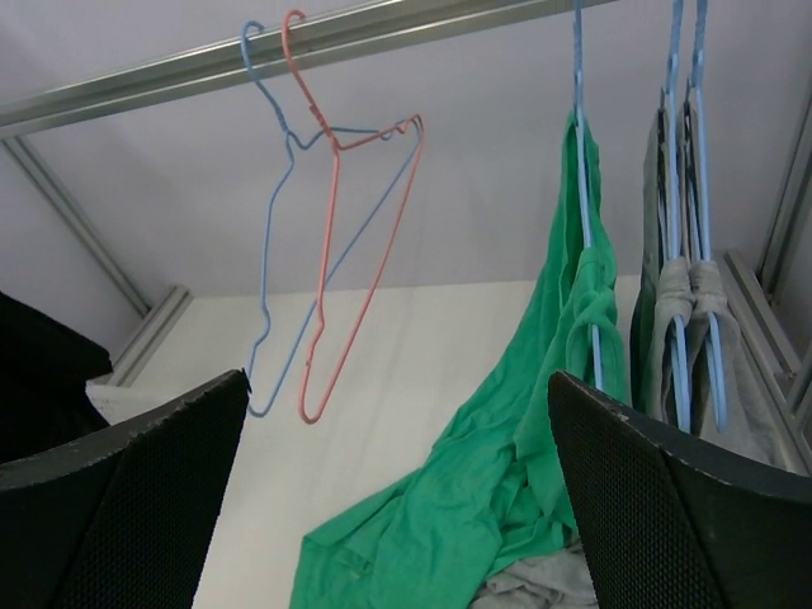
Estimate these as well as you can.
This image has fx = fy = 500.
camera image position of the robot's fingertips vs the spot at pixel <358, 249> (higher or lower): Lower
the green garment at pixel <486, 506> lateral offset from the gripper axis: Right 3.5 inches
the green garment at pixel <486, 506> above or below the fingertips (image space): Below
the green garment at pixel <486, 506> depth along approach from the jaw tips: 3.8 inches
